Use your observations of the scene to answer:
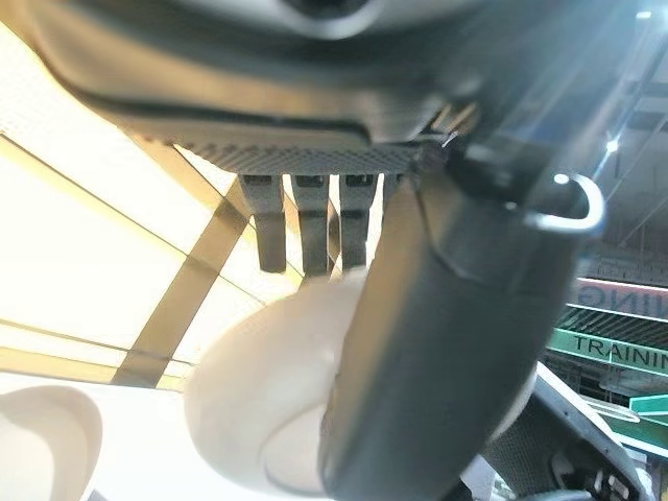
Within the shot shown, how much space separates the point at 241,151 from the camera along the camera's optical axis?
0.228 ft

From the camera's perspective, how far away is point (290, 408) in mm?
106

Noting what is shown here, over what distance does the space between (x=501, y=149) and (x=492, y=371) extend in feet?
0.14

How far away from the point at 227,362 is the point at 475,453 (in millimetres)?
80

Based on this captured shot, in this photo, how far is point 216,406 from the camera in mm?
111

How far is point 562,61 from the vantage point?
5.2 cm

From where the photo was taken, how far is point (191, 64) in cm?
5.1

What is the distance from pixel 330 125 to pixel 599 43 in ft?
0.14

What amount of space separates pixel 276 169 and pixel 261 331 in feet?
0.18

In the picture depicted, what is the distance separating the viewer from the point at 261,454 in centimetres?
11.1

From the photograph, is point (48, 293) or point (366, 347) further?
point (48, 293)

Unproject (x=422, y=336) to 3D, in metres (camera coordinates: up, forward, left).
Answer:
(-0.014, 0.064, -0.015)

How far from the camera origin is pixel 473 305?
0.06 m

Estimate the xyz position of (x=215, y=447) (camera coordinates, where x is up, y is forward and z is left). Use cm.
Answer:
(-6.3, 11.1, 4.6)

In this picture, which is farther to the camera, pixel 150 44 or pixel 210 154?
pixel 210 154

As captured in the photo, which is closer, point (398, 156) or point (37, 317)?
point (398, 156)

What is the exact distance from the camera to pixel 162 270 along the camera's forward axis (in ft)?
2.23

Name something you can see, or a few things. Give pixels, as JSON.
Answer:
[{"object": "plate", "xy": [262, 397]}]
